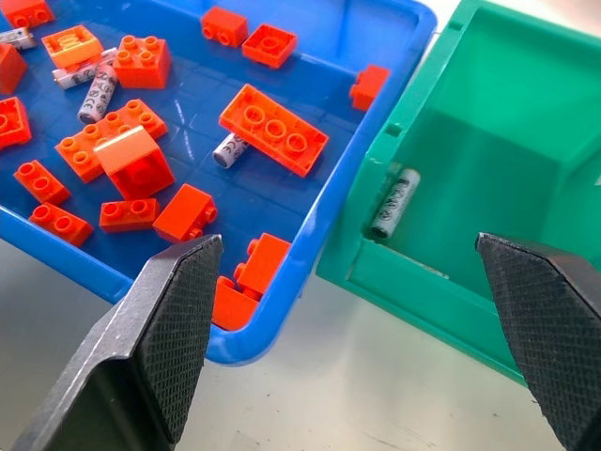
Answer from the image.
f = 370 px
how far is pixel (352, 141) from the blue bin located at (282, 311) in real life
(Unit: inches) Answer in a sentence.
The straight-line distance between the blue bin located at (282, 311) and pixel (352, 141) is 3.5 in.
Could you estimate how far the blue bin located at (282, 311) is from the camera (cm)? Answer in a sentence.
The blue bin located at (282, 311) is at a depth of 14.7 cm.
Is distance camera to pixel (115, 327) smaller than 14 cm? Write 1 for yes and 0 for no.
1
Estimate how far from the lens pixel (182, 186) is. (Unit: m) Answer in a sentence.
The range from the camera to pixel (182, 186) is 0.231 m.
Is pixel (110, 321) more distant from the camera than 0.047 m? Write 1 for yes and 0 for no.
1
